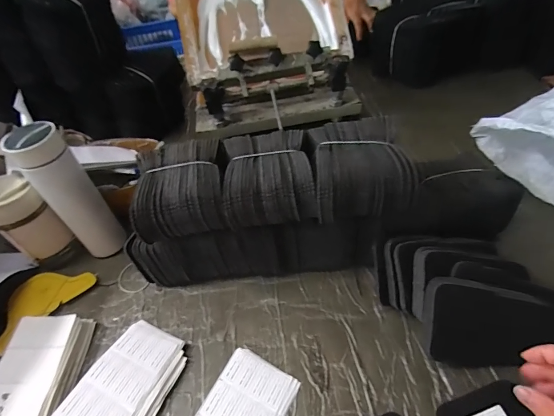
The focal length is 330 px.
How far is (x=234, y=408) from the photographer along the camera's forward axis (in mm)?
391

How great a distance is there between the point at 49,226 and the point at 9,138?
160 millimetres

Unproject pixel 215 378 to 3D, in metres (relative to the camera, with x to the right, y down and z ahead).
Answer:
(-0.077, 0.215, 0.421)

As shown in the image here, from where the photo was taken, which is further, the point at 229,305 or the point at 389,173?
the point at 229,305

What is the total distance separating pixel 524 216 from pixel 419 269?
0.249m

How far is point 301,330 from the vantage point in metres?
0.450

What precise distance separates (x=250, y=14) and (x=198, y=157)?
18.07 inches

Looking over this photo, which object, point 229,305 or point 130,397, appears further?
point 229,305

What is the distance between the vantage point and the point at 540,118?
1.708 ft

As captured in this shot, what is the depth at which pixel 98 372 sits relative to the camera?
0.417 metres

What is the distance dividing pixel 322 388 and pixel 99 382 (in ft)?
0.893

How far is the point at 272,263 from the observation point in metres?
0.489

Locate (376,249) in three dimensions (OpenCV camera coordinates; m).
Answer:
(0.133, 0.056, 0.444)

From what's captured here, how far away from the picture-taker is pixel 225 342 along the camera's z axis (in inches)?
17.80

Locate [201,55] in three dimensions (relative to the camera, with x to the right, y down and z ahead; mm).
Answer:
(-165, -332, 723)

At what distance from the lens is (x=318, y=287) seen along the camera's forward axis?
49.0cm

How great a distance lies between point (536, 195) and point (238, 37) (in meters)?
0.649

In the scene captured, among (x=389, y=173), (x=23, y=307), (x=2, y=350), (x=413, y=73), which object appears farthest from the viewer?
(x=413, y=73)

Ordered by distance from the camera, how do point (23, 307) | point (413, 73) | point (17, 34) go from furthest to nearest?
1. point (413, 73)
2. point (17, 34)
3. point (23, 307)

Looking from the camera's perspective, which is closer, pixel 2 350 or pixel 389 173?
pixel 389 173

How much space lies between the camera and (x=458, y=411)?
35.5cm

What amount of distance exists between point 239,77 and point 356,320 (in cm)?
50.6

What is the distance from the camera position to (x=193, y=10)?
0.723 m
